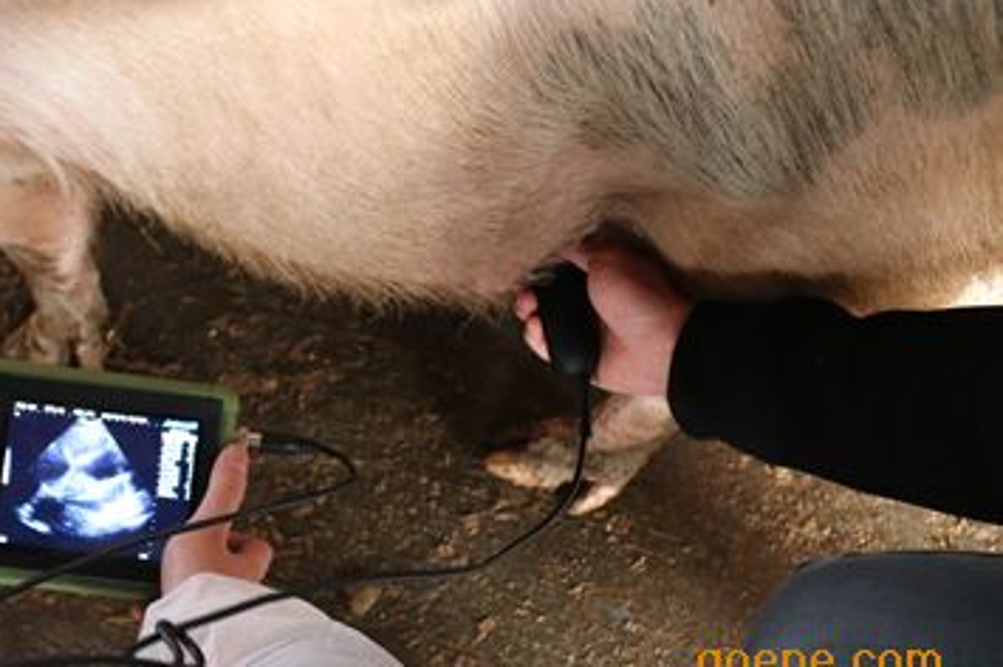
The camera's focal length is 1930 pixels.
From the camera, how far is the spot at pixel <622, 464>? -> 128.6 centimetres
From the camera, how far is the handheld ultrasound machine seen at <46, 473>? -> 108.3 centimetres
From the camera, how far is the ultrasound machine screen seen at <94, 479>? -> 109.1 centimetres
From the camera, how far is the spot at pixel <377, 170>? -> 101.6 centimetres
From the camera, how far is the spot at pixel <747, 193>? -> 96.4 centimetres
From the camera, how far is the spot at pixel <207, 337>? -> 133.3 centimetres
